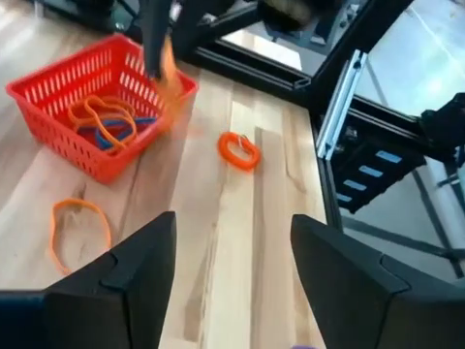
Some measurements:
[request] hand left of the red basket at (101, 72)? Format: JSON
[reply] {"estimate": false}
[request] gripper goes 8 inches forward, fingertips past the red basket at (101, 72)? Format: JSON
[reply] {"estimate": false}
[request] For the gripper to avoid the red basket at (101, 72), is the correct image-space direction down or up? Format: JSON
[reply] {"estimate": "down"}
